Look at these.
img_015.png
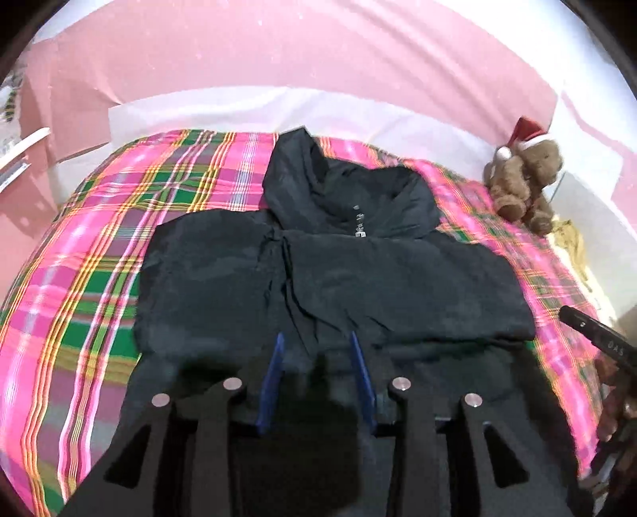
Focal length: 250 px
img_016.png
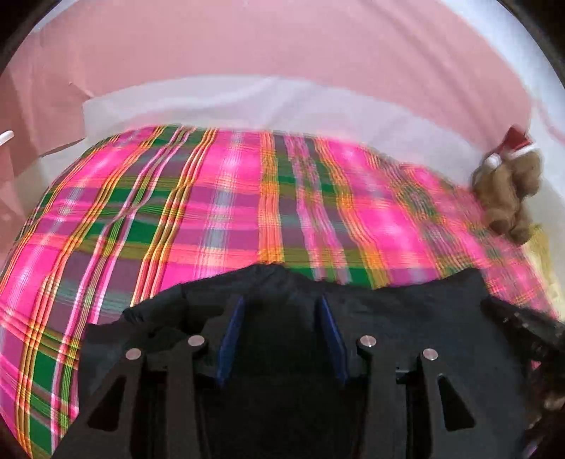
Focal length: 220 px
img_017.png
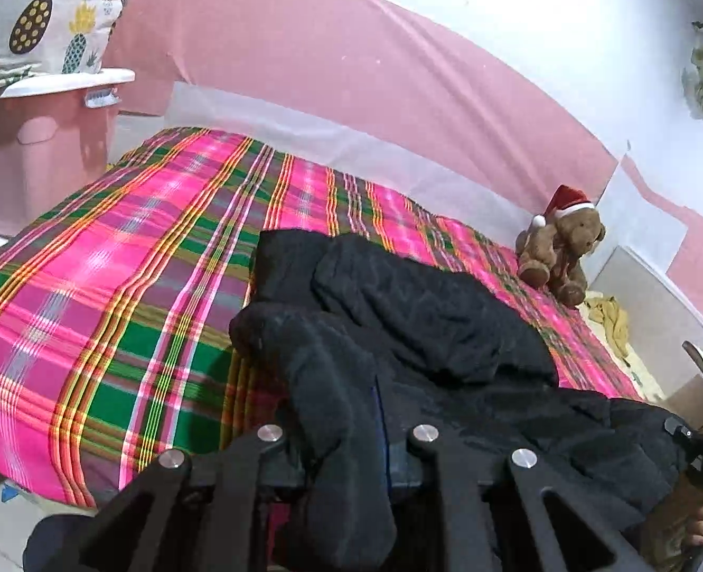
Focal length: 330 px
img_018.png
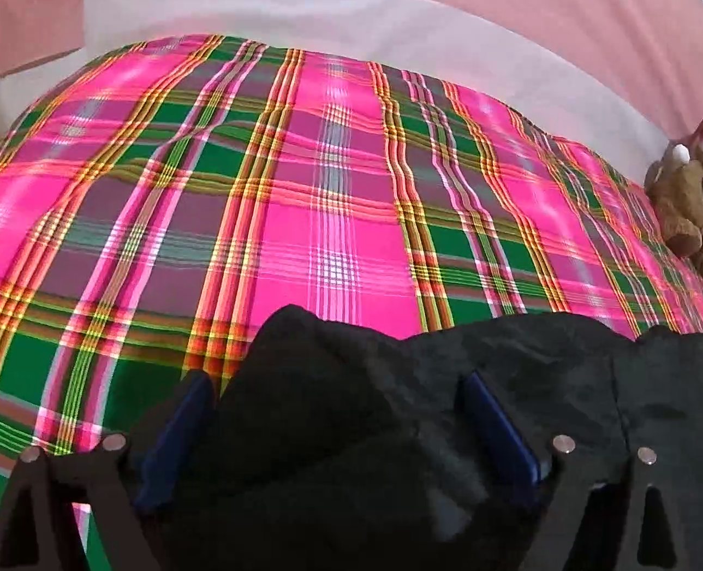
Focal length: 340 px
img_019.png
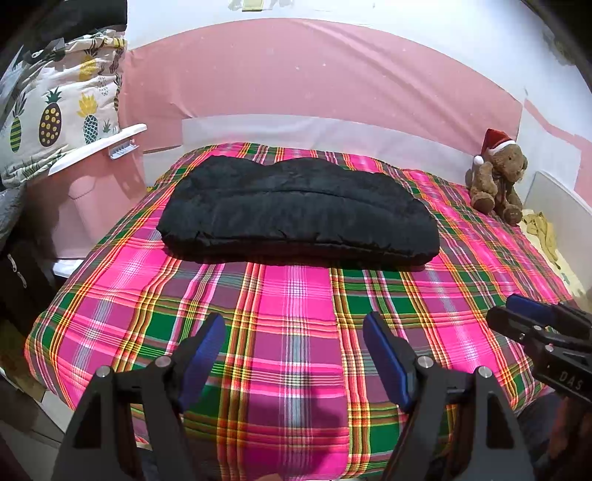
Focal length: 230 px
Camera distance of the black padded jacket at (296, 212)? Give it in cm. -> 32.8 cm
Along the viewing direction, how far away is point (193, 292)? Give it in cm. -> 28.9 cm
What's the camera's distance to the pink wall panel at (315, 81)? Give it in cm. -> 70.9 cm
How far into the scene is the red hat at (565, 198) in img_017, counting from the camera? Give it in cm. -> 97.8 cm
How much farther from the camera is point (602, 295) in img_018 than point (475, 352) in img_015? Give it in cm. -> 7.7 cm
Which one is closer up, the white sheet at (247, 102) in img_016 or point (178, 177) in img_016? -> Point (178, 177) in img_016
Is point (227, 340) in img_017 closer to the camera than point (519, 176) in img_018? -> Yes
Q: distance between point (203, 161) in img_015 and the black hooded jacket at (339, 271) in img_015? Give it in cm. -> 41.8 cm
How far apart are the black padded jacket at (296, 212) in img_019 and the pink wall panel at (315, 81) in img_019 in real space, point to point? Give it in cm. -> 73.5 cm
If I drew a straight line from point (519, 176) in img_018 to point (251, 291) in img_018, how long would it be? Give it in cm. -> 37.3 cm
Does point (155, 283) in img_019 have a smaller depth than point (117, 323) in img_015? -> No
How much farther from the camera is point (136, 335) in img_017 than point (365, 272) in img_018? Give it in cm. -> 3.6 cm
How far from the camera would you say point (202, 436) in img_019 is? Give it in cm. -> 15.5 cm
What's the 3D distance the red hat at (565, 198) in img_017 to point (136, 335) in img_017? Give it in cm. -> 128.0 cm
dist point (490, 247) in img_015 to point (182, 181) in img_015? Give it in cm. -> 67.7 cm
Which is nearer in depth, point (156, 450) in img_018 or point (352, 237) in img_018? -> Point (156, 450) in img_018
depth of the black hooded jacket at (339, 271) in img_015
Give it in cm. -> 21.3 cm
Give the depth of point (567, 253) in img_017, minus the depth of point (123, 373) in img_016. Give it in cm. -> 99.0 cm
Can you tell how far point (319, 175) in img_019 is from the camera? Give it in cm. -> 40.1 cm
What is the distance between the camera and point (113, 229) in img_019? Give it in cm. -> 42.7 cm
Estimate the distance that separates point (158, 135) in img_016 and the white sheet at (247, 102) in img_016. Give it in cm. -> 23.2 cm
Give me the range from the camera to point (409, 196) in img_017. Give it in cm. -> 109.4 cm
